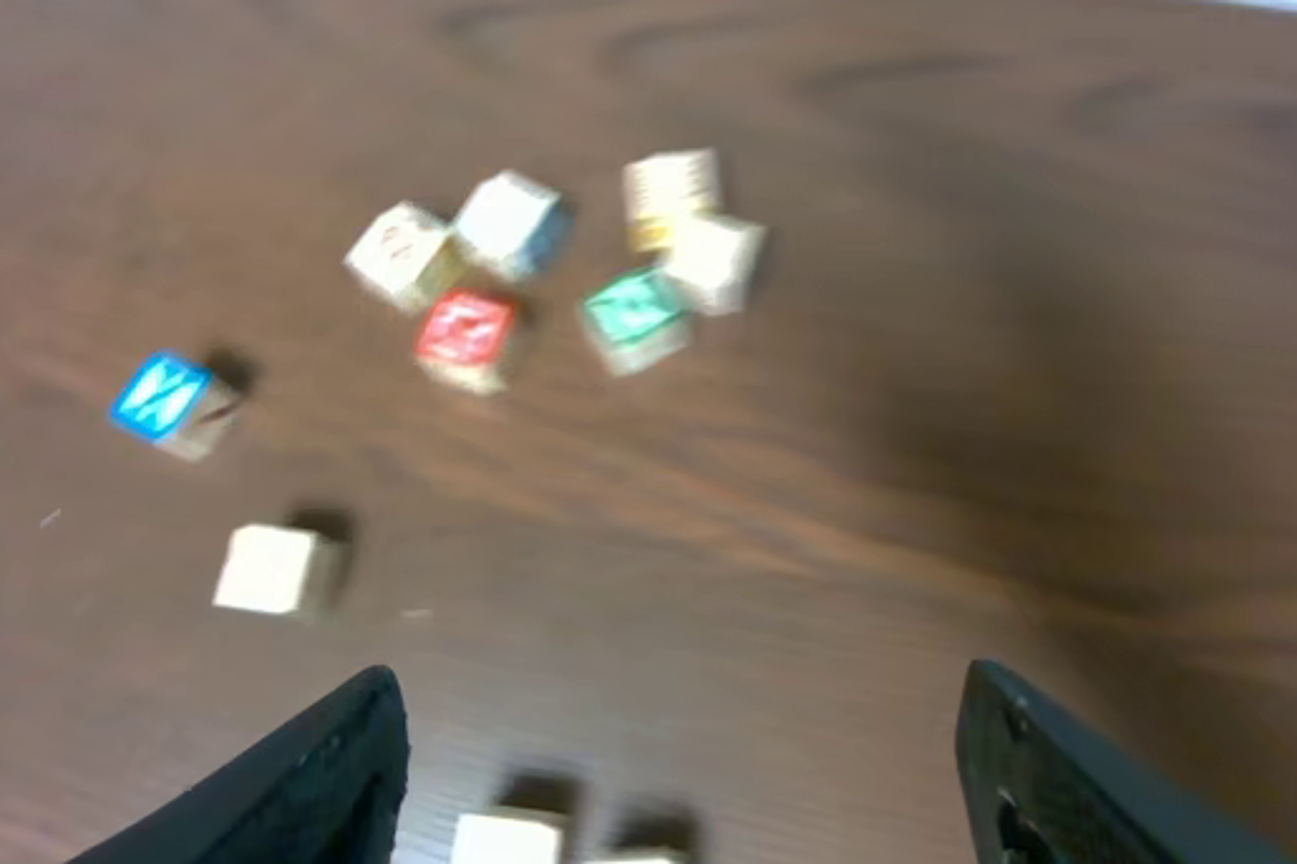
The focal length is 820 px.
**Question:** Someone named the side of the bright blue block at column 167, row 386 that the green-bordered white block at column 638, row 323 is on and got it wrong. Which side did they name, left or right?
**Answer:** left

**Question:** If this image were projected onto a see-through screen, is the bright blue block at column 167, row 386 on the right or left for viewers on the projector's side?
**Answer:** left

